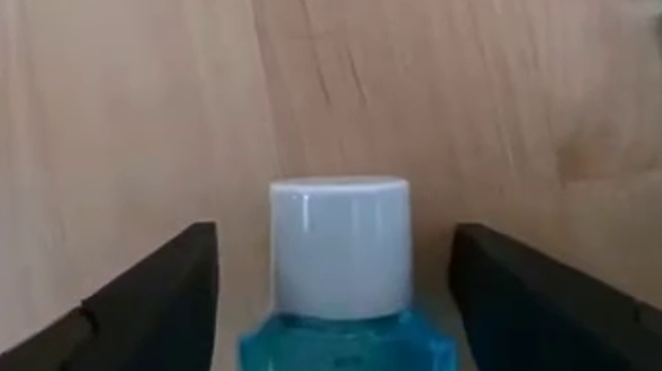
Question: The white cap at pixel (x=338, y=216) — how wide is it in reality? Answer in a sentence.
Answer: For the white cap at pixel (x=338, y=216), the width is 0.8 in.

